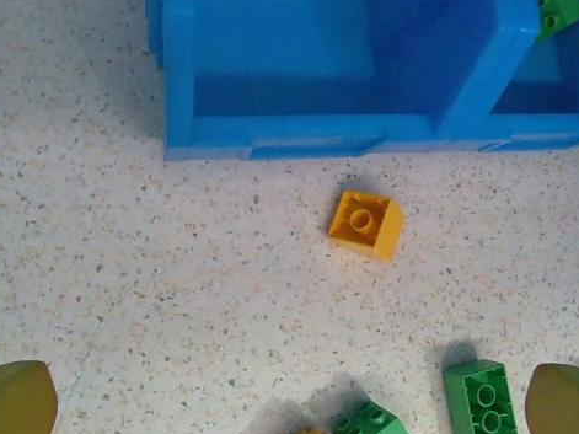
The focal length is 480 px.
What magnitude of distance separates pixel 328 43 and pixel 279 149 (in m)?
0.09

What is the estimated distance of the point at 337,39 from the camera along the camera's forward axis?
305mm

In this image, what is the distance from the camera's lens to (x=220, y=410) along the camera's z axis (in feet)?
0.87

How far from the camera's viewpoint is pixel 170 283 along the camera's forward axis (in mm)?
265

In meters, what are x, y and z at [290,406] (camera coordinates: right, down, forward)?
(0.001, 0.109, 0.277)

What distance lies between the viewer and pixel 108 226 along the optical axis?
258mm

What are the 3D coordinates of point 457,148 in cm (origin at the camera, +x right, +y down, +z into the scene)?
(10.4, -4.3, 29.7)

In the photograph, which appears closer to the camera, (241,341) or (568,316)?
(241,341)

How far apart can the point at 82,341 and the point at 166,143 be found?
0.12 metres

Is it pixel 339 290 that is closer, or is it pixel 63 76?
pixel 63 76

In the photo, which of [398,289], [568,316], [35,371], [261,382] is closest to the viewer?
[35,371]

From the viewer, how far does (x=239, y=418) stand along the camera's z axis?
0.880 ft

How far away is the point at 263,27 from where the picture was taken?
29.2cm

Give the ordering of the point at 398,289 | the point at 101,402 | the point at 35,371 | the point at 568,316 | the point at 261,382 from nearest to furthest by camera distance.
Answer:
1. the point at 35,371
2. the point at 101,402
3. the point at 261,382
4. the point at 398,289
5. the point at 568,316

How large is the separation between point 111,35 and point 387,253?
203 millimetres

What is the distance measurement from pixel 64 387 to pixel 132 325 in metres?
0.04

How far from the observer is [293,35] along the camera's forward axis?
0.973 ft

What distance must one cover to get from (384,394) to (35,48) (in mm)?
283

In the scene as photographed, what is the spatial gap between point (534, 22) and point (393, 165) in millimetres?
121

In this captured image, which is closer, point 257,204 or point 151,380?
point 151,380

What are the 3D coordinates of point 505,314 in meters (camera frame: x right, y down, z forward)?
(0.147, 0.066, 0.325)

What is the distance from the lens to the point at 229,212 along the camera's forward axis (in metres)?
0.28

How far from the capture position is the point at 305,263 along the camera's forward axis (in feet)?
0.94
